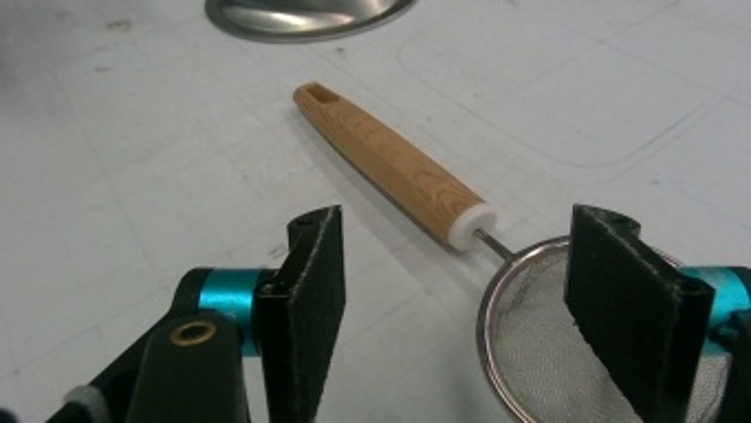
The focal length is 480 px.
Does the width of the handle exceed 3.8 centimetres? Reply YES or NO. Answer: NO
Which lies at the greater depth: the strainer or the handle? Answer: handle
